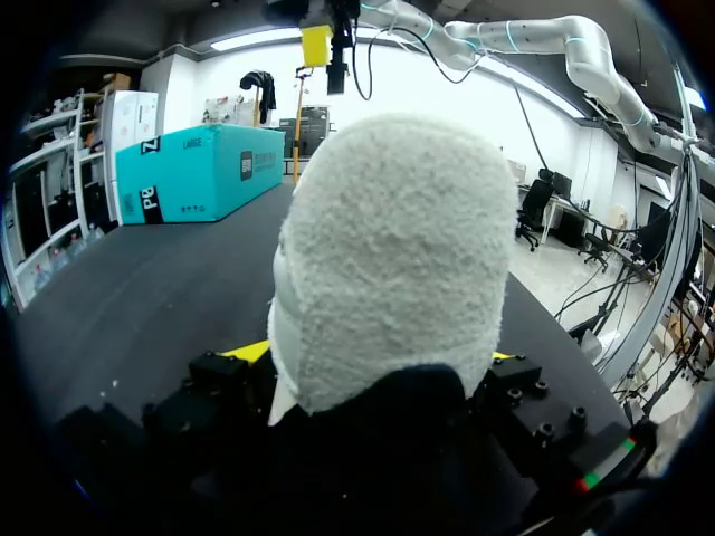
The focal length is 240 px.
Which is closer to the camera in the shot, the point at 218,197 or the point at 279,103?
the point at 218,197

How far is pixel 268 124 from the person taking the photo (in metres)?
2.188

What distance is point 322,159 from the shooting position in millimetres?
51

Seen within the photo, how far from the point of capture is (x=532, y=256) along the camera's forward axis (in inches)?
93.80

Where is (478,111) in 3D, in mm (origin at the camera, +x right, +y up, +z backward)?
(1638, 2145, -2524)

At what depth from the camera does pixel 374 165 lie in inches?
1.87

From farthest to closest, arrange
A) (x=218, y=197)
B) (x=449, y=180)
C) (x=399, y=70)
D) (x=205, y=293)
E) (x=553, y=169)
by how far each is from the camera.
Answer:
(x=553, y=169) → (x=399, y=70) → (x=218, y=197) → (x=205, y=293) → (x=449, y=180)

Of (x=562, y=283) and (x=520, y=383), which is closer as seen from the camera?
(x=520, y=383)

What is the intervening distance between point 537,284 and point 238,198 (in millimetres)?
2372

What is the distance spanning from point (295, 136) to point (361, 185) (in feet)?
8.578

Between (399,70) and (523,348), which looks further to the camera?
(399,70)

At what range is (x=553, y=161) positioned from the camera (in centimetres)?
281.2

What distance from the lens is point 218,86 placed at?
218.3cm

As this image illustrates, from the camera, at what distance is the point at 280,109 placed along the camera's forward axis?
2.353 m

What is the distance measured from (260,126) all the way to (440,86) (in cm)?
235.3

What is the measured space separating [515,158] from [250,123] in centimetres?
378.4

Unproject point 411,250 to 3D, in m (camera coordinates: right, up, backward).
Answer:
(0.010, 0.003, -0.050)

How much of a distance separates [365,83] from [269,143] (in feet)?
8.608

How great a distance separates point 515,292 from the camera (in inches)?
8.25

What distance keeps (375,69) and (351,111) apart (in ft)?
2.270

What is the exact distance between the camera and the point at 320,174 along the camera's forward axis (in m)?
0.051

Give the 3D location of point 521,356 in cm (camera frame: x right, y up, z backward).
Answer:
(6.2, -3.7, -7.1)

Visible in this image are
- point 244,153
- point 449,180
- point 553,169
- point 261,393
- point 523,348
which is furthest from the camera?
point 553,169
